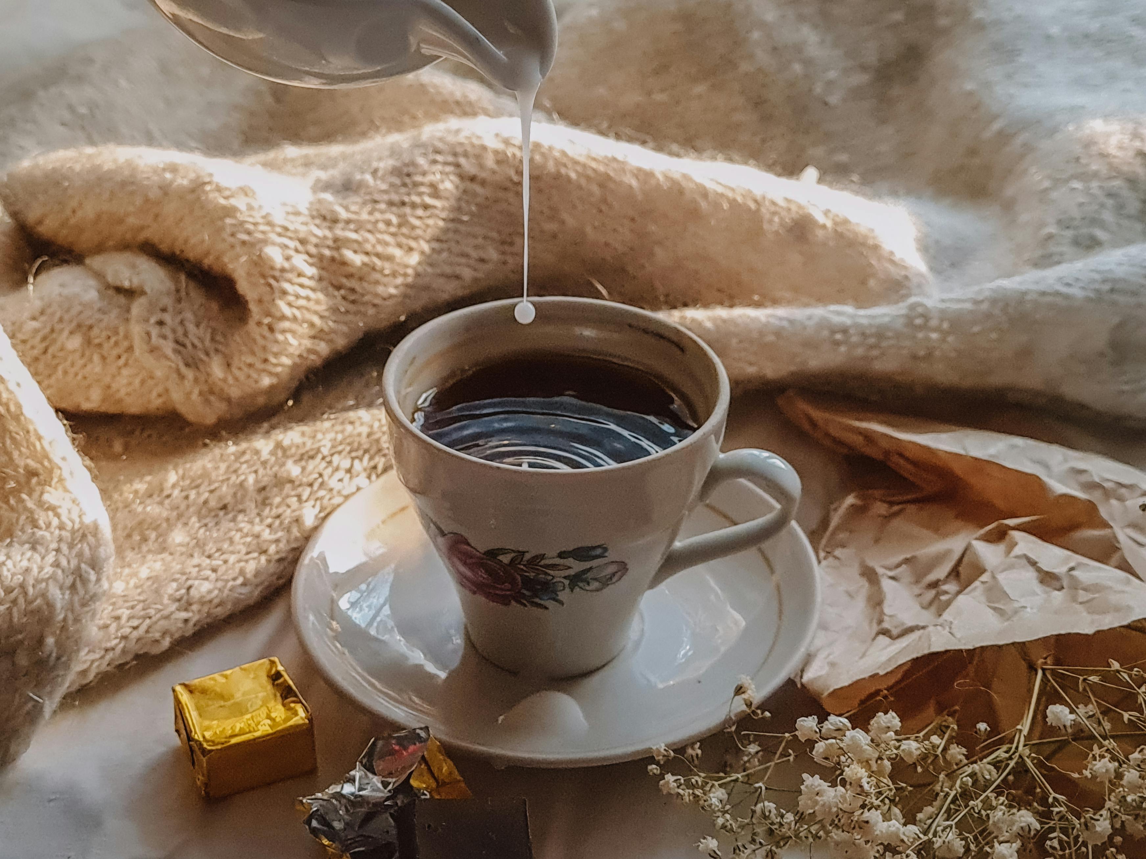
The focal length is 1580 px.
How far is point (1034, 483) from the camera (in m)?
0.47
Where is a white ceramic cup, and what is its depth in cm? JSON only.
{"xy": [569, 521], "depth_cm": 39.1}
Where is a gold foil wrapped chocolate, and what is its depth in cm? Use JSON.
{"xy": [244, 727], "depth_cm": 39.4}
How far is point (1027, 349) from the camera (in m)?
0.52
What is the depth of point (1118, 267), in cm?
52.5
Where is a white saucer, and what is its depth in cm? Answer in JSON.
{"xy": [576, 719], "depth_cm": 41.0}
